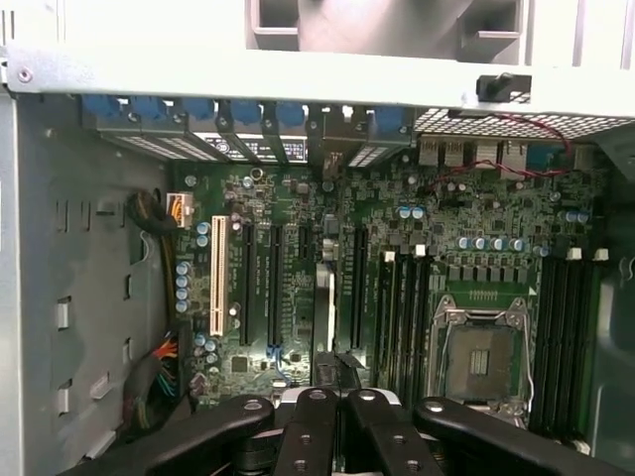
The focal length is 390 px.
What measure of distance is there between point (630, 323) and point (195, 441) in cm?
31.2

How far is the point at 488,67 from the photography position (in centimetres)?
13.7

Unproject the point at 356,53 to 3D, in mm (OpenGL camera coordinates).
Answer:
(30, 144, -294)

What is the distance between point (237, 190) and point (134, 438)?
0.555 ft

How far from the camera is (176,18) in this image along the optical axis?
0.292 m

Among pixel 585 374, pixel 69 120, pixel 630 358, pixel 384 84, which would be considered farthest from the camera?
pixel 585 374

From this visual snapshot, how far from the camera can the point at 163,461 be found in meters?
0.077

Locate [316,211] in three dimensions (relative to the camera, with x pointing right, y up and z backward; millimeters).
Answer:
(0, 23, -288)

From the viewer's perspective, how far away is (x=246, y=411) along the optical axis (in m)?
0.097

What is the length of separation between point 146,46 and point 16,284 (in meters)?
0.099

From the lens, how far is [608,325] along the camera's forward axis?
0.292 meters

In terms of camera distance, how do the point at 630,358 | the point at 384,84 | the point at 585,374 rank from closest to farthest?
the point at 384,84
the point at 630,358
the point at 585,374

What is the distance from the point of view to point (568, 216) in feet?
0.934

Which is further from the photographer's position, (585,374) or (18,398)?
(585,374)

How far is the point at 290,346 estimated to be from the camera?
29.4 centimetres

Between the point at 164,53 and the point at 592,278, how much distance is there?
12.65 inches

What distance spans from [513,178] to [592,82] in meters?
0.127

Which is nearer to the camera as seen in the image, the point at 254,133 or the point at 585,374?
the point at 254,133

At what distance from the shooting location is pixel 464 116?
15.6cm

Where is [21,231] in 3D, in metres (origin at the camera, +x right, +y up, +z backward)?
(-0.109, 0.004, -0.143)

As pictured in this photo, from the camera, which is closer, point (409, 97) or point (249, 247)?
point (409, 97)

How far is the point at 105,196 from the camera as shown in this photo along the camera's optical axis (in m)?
0.202

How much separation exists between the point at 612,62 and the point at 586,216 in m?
0.128
